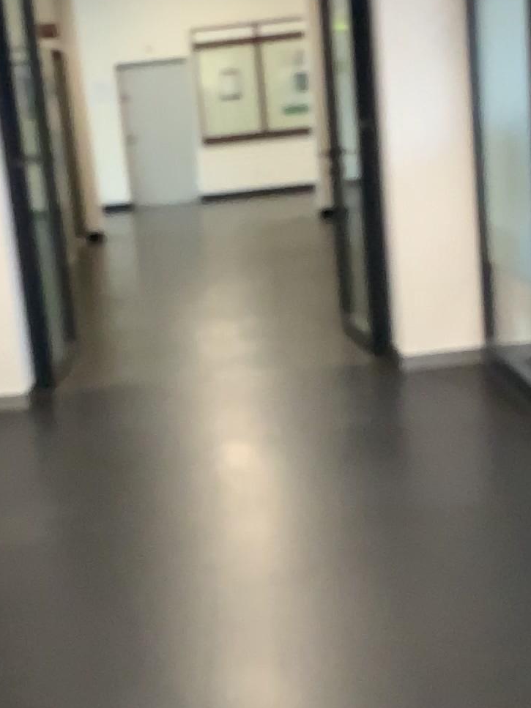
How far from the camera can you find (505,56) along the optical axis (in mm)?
4751

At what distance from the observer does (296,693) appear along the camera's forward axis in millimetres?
2876

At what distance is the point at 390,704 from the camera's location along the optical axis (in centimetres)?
280

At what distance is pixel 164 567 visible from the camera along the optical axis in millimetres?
3720

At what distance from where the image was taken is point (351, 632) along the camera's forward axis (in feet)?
10.4

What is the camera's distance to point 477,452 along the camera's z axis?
4.51m

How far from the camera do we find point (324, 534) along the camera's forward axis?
3869 millimetres
